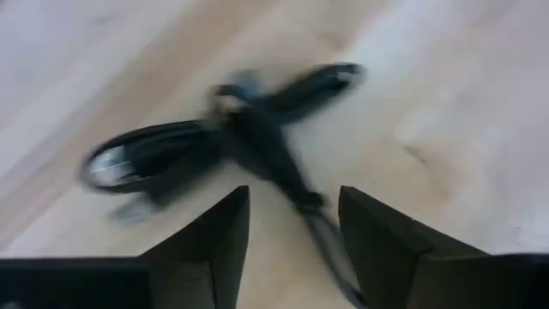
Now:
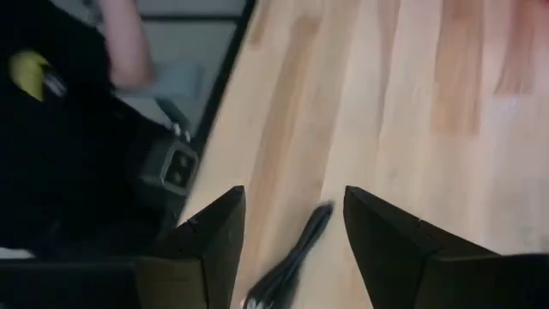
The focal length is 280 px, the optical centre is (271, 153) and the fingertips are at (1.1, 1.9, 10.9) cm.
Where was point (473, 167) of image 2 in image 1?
out of view
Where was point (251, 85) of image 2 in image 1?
out of view
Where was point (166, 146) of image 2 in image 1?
out of view
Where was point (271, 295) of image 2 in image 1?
[150, 162]
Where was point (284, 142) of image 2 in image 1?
out of view
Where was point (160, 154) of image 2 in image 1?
out of view
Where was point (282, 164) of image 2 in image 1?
out of view
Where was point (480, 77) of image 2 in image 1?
out of view
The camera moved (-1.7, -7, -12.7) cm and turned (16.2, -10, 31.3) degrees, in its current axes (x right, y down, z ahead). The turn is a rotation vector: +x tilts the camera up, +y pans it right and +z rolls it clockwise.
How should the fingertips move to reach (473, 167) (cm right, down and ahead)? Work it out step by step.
Match in image 1: out of view, so can't triangulate
Estimated depth ≈ 24.2 cm
Right of the camera ≈ 17.7 cm
Down from the camera ≈ 1.2 cm
From the fingertips = (right, down, depth) − fingertips = (17.7, 1.2, 24.2) − (1.1, 1.9, 10.9) = (16.6, -0.7, 13.3) cm
Would closing now pinch that exact spot? no
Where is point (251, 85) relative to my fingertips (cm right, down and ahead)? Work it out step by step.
Match in image 1: out of view, so can't triangulate
Estimated depth ≈ 33.5 cm
Right of the camera = (x − centre x) × depth / focal length = (251 − 271) × 33.5 / 280 = -2.4 cm
Down from the camera = (y − centre y) × depth / focal length = (85 − 153) × 33.5 / 280 = -8.1 cm
From the fingertips = (right, down, depth) − fingertips = (-2.4, -8.1, 33.5) − (1.1, 1.9, 10.9) = (-3.5, -10.0, 22.6) cm
Would closing now pinch that exact spot? no
